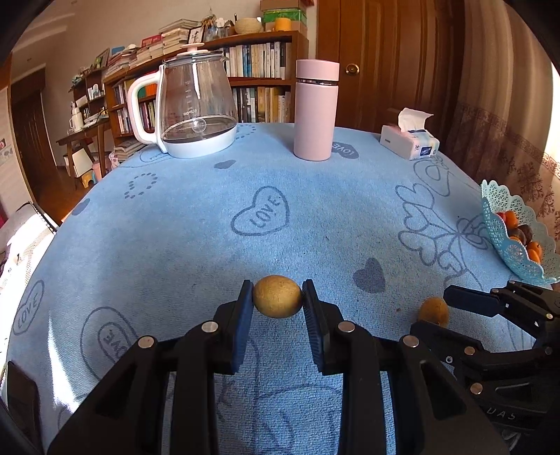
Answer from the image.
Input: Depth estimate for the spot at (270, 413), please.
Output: around 9.2 cm
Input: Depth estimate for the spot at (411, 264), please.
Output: around 17.8 cm
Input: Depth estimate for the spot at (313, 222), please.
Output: around 22.0 cm
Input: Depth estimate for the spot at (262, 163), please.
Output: around 31.3 cm
